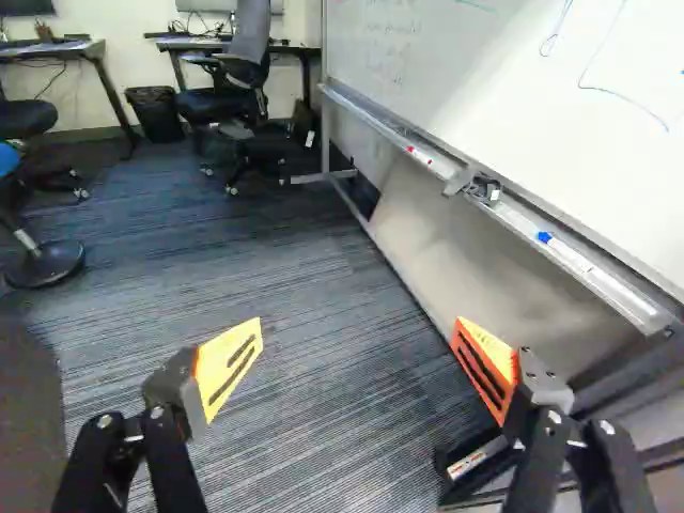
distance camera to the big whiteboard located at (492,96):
60.9 centimeters
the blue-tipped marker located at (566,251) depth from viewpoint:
52.9 centimeters
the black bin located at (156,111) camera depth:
218.2 centimeters
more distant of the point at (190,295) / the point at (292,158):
the point at (292,158)
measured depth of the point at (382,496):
73.3 centimeters
